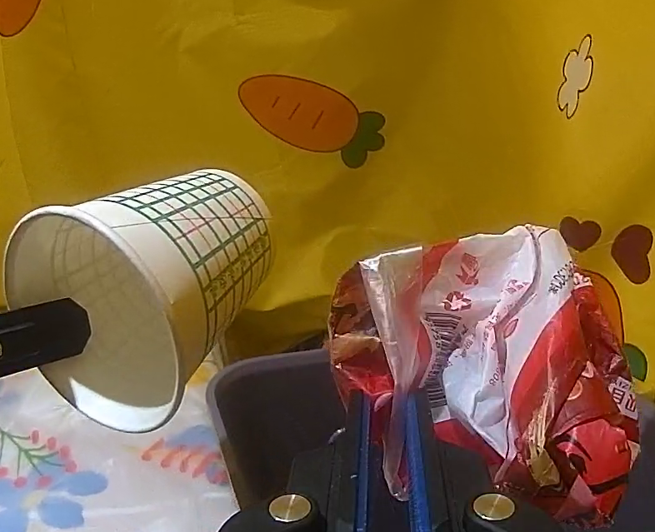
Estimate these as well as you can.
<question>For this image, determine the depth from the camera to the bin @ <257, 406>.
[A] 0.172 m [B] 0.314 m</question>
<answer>[B] 0.314 m</answer>
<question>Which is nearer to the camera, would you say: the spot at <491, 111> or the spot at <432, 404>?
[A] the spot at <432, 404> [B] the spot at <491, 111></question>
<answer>[A] the spot at <432, 404></answer>
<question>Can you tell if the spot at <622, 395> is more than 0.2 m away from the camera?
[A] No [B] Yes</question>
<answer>[A] No</answer>
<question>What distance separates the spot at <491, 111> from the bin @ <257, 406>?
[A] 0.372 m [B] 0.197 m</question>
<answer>[A] 0.372 m</answer>
